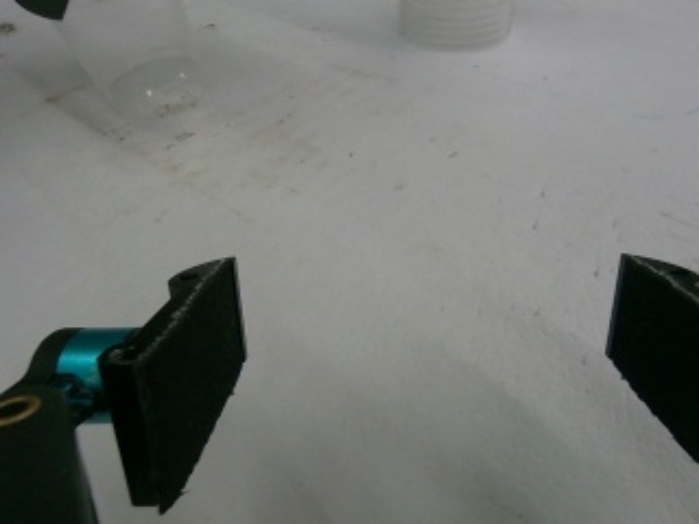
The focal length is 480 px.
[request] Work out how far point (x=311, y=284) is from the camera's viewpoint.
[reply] 15.6 cm
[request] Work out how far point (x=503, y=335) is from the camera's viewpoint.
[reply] 13.5 cm
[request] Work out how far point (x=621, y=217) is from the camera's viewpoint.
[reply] 16.5 cm
